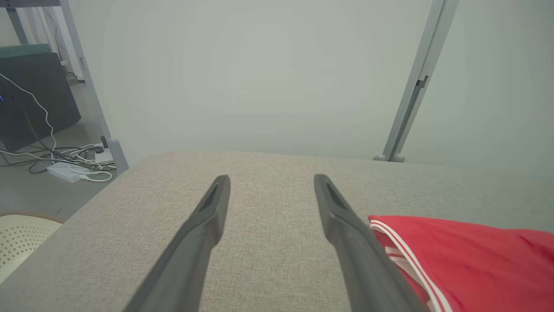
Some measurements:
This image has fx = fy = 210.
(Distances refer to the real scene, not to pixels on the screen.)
spatial distance point (116, 253) to point (302, 141): 23 inches.
spatial distance point (207, 157) to point (415, 91): 25 inches.
spatial distance point (421, 97) to point (318, 52): 14 inches.
estimated depth of point (207, 157): 17 inches.
